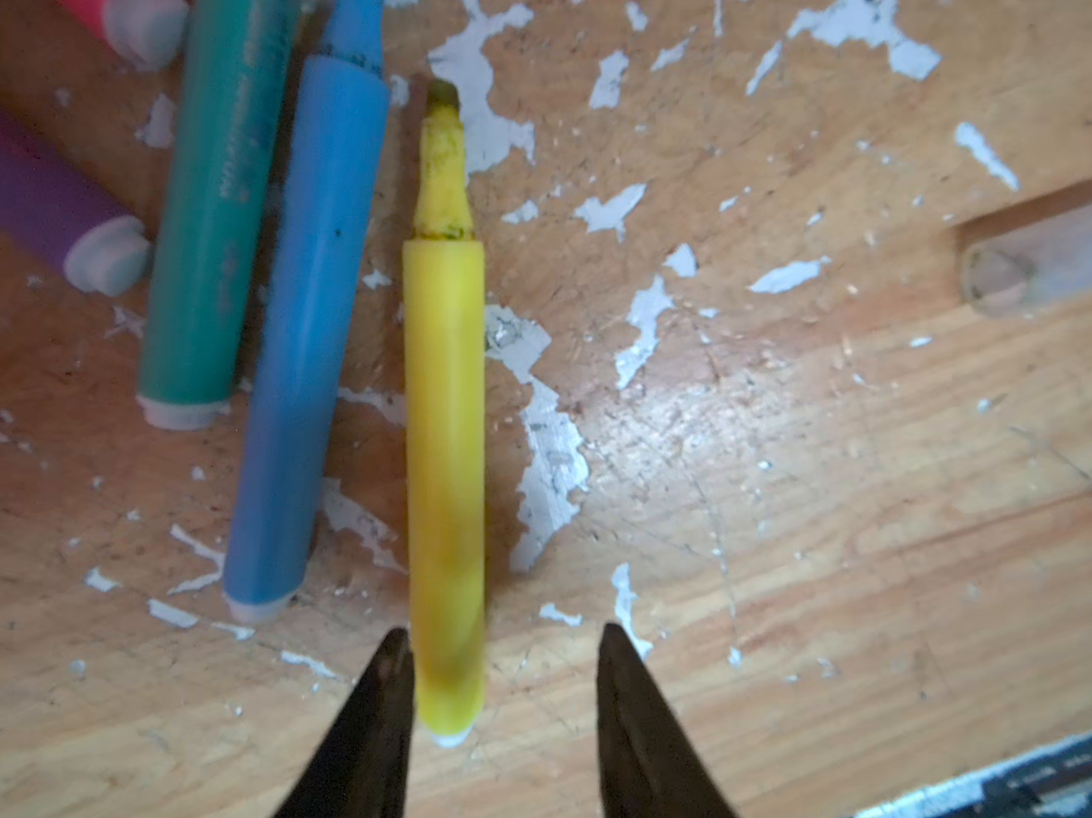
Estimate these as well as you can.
Q1. Measure the yellow pen near (443, 255) for me, longest side. (in centimetres)
A1. About 12.5 centimeters

Q2. Compute the depth of the yellow pen near (443, 255) in camera coordinates. (in centimetres)
A2. About 9.2 centimeters

Q3. Measure the width of the yellow pen near (443, 255) from the image. (in centimetres)
A3. About 1.5 centimeters

Q4. Find the distance between the green pen near (247, 1) and the camera. (in centimetres)
A4. About 8.3 centimeters

